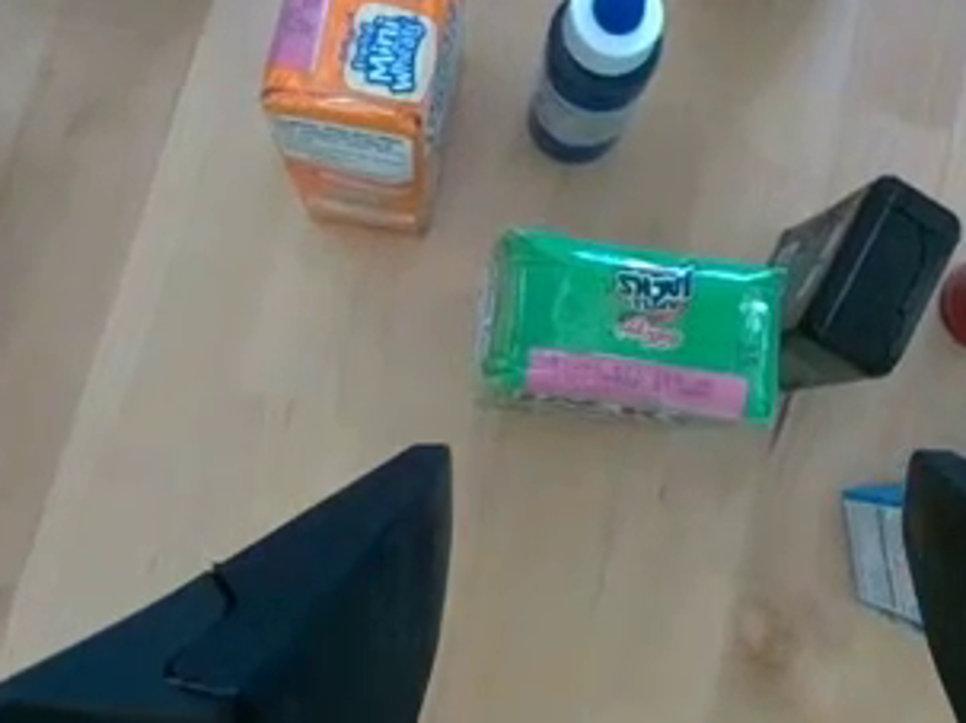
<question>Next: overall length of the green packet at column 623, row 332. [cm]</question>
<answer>Maybe 7 centimetres.</answer>
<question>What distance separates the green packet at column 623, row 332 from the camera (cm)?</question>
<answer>Around 25 centimetres.</answer>
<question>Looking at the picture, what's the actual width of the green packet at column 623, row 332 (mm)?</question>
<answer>Looks like 40 millimetres.</answer>
